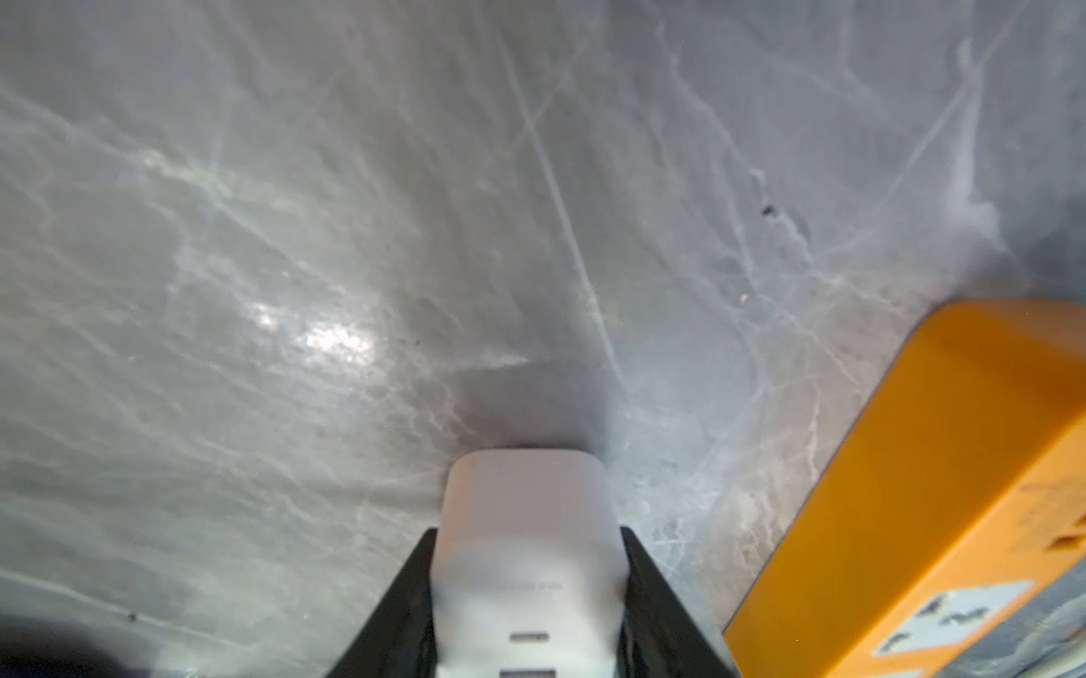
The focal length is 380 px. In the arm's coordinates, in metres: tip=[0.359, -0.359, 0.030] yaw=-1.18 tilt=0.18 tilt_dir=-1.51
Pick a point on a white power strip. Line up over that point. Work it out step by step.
White power strip: pixel (526, 527)
Spot straight below the gripper: (531, 548)
Error right in the image ≈ -0.002 m
Error up in the image ≈ 0.022 m
Image right, in the arm's axes = (cos(yaw), sin(yaw)) = (cos(-1.18), sin(-1.18)) = (0.381, -0.925)
Image up, in the arm's axes = (-sin(yaw), cos(yaw)) = (0.925, 0.381)
Move = error right × image right + error up × image up = -0.002 × (0.381, -0.925) + 0.022 × (0.925, 0.381) = (0.020, 0.010) m
Goal = tip + move = (0.359, -0.359) + (0.020, 0.010) = (0.379, -0.349) m
Length of the move = √(0.020² + 0.010²) = 0.022 m
Lined up already (within 0.02 m)? 0.022 ≥ 0.02, so no
